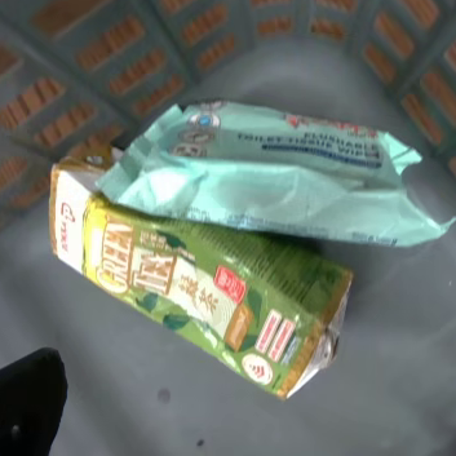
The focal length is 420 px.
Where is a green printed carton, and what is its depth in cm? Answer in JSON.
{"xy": [237, 288], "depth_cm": 16.9}
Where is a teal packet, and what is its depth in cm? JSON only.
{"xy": [244, 167], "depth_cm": 15.7}
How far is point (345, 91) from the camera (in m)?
0.207
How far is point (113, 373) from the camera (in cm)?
21.9
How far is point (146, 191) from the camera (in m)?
0.155
